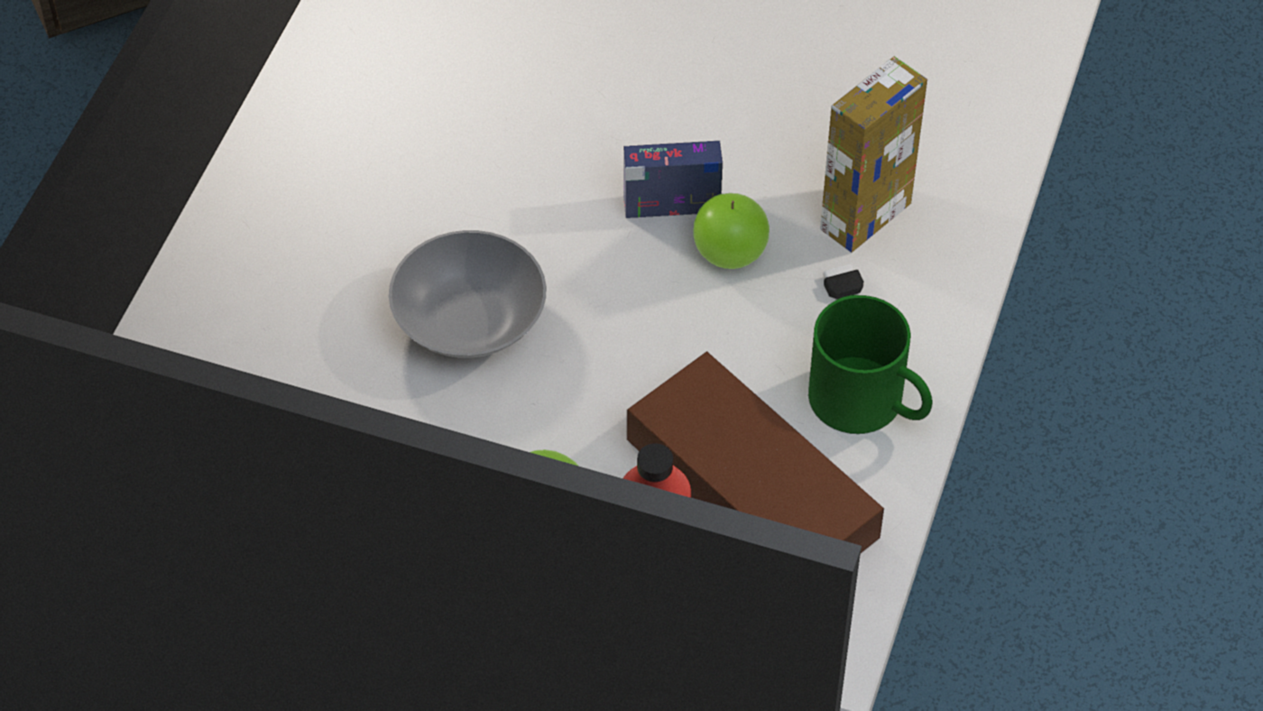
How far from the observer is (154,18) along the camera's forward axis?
241.6 centimetres

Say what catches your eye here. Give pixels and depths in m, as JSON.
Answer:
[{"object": "box", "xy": [670, 178], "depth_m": 2.535}]

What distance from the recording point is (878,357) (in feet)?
8.091

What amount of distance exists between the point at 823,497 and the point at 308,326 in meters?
0.522

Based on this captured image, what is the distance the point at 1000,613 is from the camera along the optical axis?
10.810 feet

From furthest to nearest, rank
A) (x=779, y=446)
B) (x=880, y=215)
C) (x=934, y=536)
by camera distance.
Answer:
(x=934, y=536), (x=880, y=215), (x=779, y=446)

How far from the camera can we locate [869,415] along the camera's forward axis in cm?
240.9

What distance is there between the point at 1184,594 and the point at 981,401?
1.215 ft

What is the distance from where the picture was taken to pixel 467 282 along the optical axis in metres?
2.528

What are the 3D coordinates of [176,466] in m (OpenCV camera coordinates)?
(-0.315, 0.076, 1.854)

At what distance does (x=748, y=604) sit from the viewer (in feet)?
5.732

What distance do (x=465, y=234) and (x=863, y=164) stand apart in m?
0.379

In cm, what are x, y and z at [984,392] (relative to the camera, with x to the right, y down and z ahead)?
(46.0, 4.9, 349.0)

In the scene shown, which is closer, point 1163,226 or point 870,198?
point 870,198

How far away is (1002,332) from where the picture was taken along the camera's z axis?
11.641 ft

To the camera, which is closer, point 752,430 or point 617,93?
point 752,430

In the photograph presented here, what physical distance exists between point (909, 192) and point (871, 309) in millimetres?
200

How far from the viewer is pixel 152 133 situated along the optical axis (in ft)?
8.079
